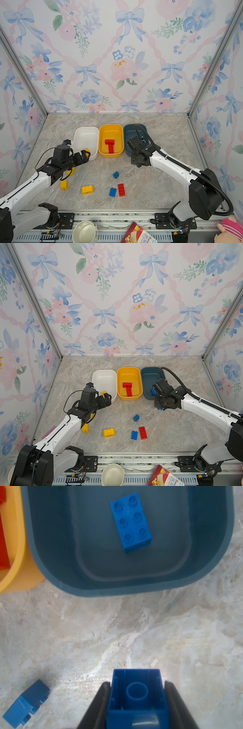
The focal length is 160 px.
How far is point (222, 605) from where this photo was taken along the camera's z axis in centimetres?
17.7

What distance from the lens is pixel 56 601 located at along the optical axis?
0.675ft

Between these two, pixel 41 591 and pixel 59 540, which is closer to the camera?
pixel 59 540

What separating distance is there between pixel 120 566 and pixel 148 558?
0.109 ft

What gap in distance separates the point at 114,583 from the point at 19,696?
153 millimetres

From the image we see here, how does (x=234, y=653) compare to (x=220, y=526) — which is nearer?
(x=220, y=526)

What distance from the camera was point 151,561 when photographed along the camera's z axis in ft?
0.595

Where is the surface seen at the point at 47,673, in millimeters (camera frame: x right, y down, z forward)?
(-91, 78, 215)

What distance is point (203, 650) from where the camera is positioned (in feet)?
0.606

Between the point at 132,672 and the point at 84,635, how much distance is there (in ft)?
0.404

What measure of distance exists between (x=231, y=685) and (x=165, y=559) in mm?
165

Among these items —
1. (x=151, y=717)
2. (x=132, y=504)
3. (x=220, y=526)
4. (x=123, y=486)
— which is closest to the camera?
(x=151, y=717)

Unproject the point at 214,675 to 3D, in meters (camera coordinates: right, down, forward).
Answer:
(0.114, 0.078, 0.185)

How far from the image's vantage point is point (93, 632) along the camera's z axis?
0.663ft

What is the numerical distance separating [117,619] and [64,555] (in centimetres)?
8.9

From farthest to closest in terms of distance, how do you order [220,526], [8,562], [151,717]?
[8,562], [220,526], [151,717]

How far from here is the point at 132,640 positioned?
196 mm

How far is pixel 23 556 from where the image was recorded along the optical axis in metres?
0.136

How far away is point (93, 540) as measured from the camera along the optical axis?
189 millimetres

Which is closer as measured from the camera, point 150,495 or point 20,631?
point 150,495

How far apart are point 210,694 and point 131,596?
149 millimetres

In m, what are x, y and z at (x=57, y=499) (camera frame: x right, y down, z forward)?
(-0.066, -0.106, 0.170)

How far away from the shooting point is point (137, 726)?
0.227 ft
